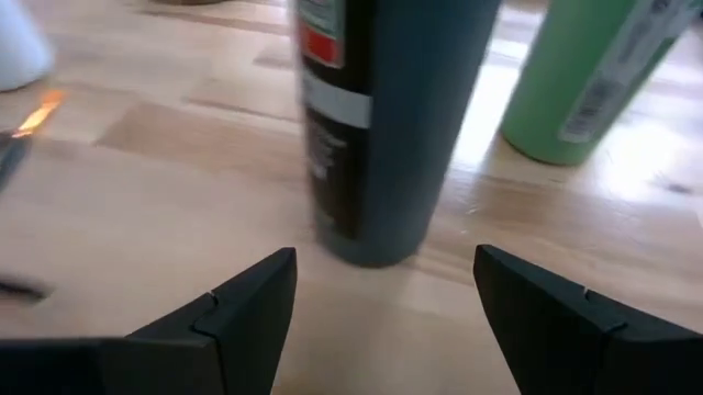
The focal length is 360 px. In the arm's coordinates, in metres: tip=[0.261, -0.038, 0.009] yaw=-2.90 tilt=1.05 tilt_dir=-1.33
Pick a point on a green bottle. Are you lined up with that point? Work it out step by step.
Green bottle: pixel (604, 42)
Spot straight below the gripper: (386, 302)
Error right in the picture ≈ 0.081 m
Error up in the picture ≈ 0.074 m
Picture right, in the arm's axes = (cos(yaw), sin(yaw)) = (cos(-2.90), sin(-2.90)) = (-0.971, -0.239)
Picture up, in the arm's axes = (-sin(yaw), cos(yaw)) = (0.239, -0.971)
Move = error right · picture right + error up · picture up = 0.081 · (-0.971, -0.239) + 0.074 · (0.239, -0.971) = (-0.061, -0.091) m
New position = tip + move = (0.261, -0.038) + (-0.061, -0.091) = (0.200, -0.129) m
Distance to move = √((-0.061)² + (-0.091)²) = 0.110 m
Lined up (within 0.02 m)? 0.110 ≥ 0.02, so no
